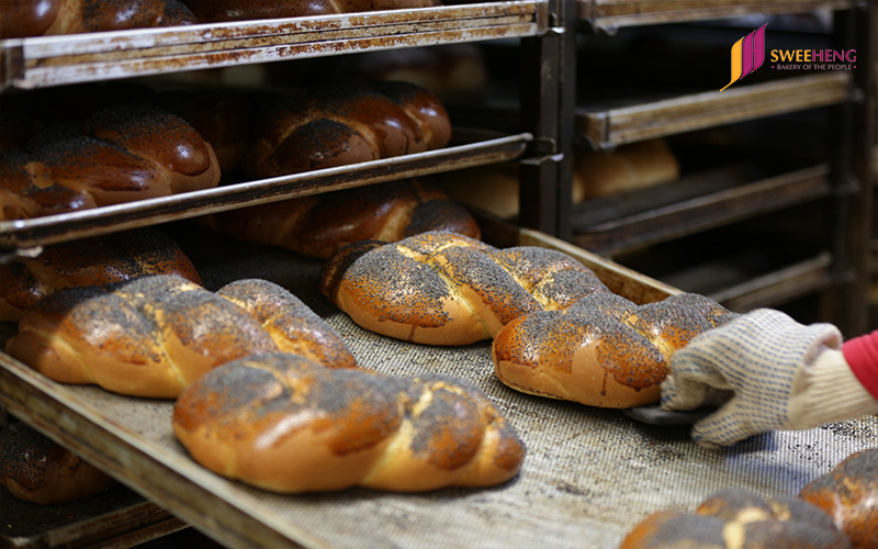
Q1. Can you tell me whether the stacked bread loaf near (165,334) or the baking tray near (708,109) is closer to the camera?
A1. The stacked bread loaf is nearer the lens.

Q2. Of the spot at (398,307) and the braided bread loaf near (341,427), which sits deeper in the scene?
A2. The farther one is the spot at (398,307).

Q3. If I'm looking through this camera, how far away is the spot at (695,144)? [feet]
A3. Looks like 7.4 feet.

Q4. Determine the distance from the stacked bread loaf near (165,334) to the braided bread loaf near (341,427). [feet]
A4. It comes to 0.7 feet.

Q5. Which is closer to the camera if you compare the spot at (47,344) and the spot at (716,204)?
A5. It looks like the spot at (47,344) is nearer.

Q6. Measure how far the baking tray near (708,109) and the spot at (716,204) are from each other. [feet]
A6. About 0.5 feet apart.

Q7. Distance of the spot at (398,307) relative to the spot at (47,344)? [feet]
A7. Around 1.2 feet.

